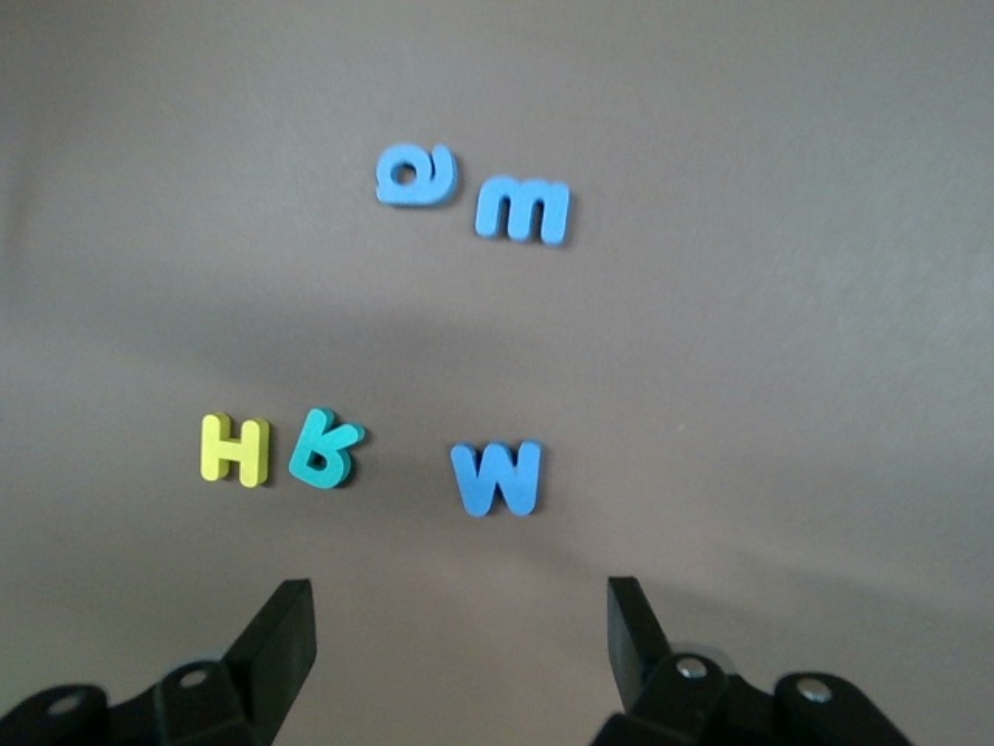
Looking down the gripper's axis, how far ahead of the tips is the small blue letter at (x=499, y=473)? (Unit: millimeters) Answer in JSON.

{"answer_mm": 93}

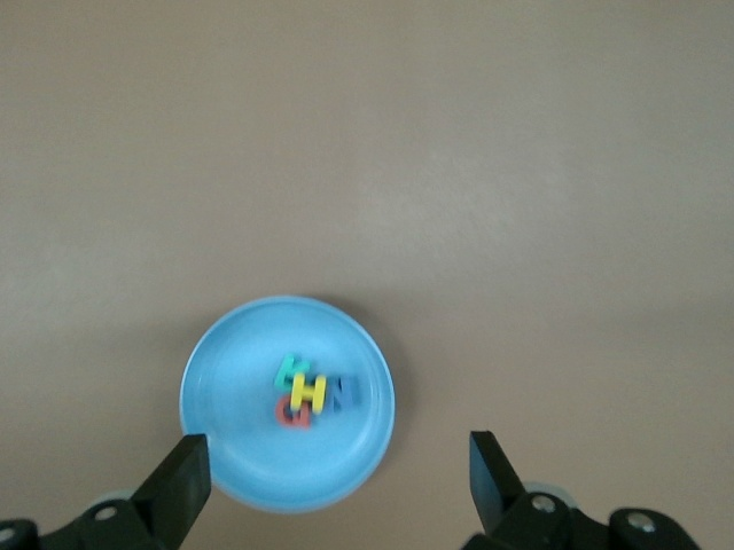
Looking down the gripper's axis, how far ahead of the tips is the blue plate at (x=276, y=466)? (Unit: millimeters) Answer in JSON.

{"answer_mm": 246}

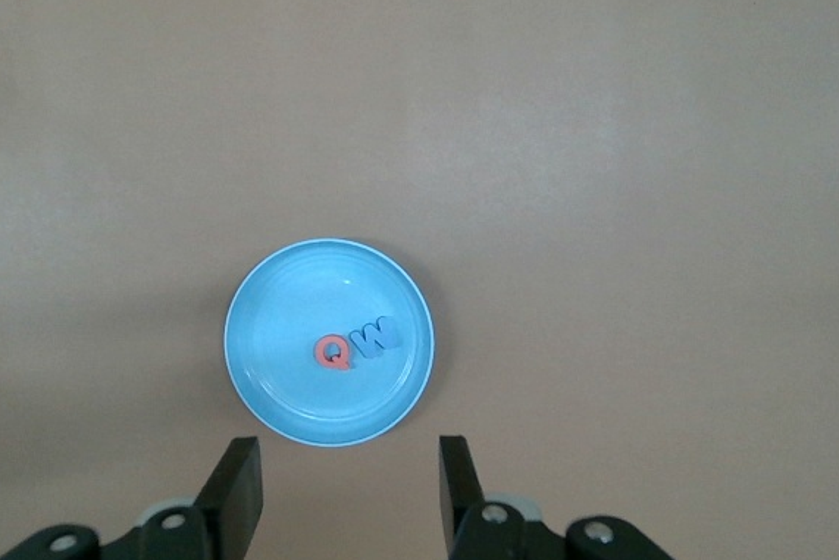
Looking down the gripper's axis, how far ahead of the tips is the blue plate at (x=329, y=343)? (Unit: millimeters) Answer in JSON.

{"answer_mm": 380}

